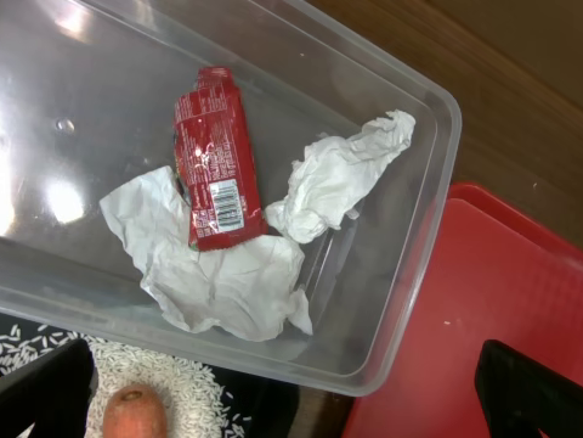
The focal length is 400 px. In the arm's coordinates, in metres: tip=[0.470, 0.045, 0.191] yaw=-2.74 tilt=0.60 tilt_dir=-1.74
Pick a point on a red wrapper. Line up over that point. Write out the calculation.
Red wrapper: pixel (213, 152)
Spot straight below the gripper: (197, 282)
Error right in the image ≈ 0.007 m
Error up in the image ≈ 0.082 m
Image right, in the arm's axes = (cos(yaw), sin(yaw)) = (cos(-2.74), sin(-2.74)) = (-0.920, -0.391)
Image up, in the arm's axes = (-sin(yaw), cos(yaw)) = (0.391, -0.920)
Move = error right · image right + error up · image up = 0.007 · (-0.920, -0.391) + 0.082 · (0.391, -0.920) = (0.026, -0.078) m
New position = tip + move = (0.470, 0.045) + (0.026, -0.078) = (0.496, -0.033) m
Length of the move = √(0.026² + (-0.078)²) = 0.082 m
Lined up before the move (within 0.02 m)? 0.082 ≥ 0.02, so no
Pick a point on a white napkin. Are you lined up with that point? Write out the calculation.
White napkin: pixel (224, 287)
Spot straight below the gripper: (197, 282)
Error right in the image ≈ 0.018 m
Error up in the image ≈ -0.004 m
Image right, in the arm's axes = (cos(yaw), sin(yaw)) = (cos(-2.74), sin(-2.74)) = (-0.920, -0.391)
Image up, in the arm's axes = (-sin(yaw), cos(yaw)) = (0.391, -0.920)
Move = error right · image right + error up · image up = 0.018 · (-0.920, -0.391) + (-0.004) · (0.391, -0.920) = (-0.018, -0.003) m
New position = tip + move = (0.470, 0.045) + (-0.018, -0.003) = (0.452, 0.042) m
Length of the move = √((-0.018)² + (-0.003)²) = 0.018 m
Lined up (within 0.02 m)? 0.018 < 0.02, so yes
